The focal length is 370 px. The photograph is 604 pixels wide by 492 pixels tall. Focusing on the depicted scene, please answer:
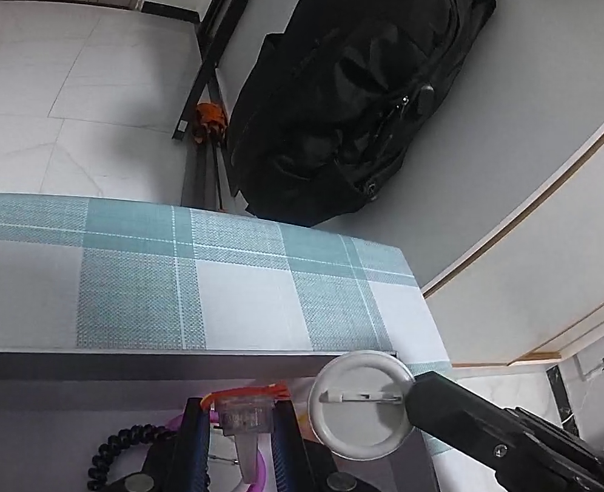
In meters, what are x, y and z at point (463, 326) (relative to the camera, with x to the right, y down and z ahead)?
(0.289, 0.127, 0.607)

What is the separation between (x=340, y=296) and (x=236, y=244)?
85 millimetres

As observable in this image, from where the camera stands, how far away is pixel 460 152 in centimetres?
41.5

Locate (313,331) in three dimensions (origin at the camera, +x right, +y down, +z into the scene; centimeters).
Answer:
(0.8, 5.5, 23.9)

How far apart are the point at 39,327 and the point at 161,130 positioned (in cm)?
100.8

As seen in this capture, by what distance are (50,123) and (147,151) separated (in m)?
0.300

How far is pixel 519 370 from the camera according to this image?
1209mm

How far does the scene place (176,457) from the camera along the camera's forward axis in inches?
2.98

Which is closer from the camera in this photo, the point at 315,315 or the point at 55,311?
the point at 55,311

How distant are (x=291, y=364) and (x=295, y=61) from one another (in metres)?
0.403

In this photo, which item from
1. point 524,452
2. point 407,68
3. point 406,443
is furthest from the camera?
point 407,68

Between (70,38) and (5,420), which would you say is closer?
(5,420)

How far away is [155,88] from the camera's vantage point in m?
1.191

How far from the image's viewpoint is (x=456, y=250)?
1.335 feet

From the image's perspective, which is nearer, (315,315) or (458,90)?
(315,315)

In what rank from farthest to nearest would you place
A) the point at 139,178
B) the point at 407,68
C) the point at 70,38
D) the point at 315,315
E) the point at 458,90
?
the point at 70,38, the point at 139,178, the point at 458,90, the point at 407,68, the point at 315,315

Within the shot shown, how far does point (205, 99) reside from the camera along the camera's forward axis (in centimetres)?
115.0

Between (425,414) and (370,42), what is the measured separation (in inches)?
14.02

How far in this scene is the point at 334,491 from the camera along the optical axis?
68 mm

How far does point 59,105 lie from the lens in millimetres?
895

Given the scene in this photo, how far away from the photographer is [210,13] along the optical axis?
175.0 centimetres

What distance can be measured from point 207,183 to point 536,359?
1.311 m

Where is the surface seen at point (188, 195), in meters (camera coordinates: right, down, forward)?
(-0.277, -0.131, 0.898)
